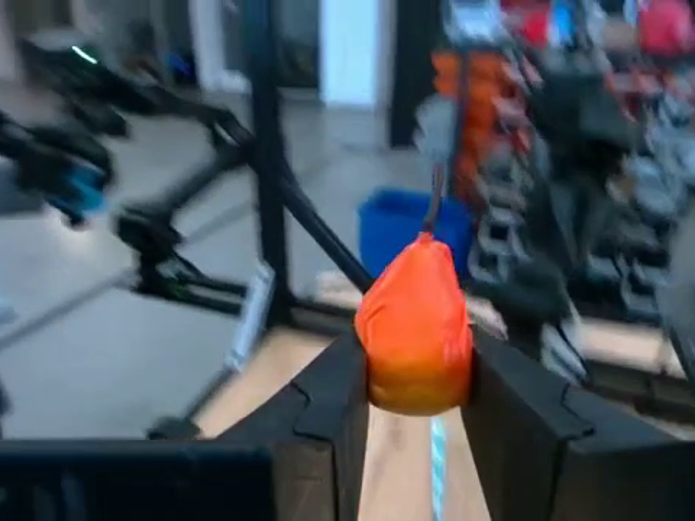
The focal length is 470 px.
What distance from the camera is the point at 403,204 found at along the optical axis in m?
2.432

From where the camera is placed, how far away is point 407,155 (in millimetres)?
4230

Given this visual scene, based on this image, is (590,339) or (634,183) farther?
(634,183)

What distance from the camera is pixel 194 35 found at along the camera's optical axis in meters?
5.303

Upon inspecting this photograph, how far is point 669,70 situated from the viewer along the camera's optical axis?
1.668 m

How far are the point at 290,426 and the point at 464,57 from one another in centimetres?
246.4

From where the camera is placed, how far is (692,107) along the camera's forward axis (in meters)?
1.686

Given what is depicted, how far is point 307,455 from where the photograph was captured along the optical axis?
0.047 m

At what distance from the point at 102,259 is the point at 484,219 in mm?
2160

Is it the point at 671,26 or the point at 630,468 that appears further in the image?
the point at 671,26

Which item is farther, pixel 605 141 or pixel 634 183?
pixel 634 183

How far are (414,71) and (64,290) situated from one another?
2.941 m

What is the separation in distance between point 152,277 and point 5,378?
5.008 feet

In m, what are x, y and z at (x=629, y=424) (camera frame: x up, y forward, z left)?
(-0.022, 0.059, -0.037)

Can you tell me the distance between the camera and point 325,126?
5.262 metres

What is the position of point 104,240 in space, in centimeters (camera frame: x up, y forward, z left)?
(12.3, 298.1, 152.5)

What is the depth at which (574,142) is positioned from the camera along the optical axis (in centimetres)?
42.7

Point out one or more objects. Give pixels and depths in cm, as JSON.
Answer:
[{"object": "small orange fruit", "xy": [416, 329], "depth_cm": 9.3}]
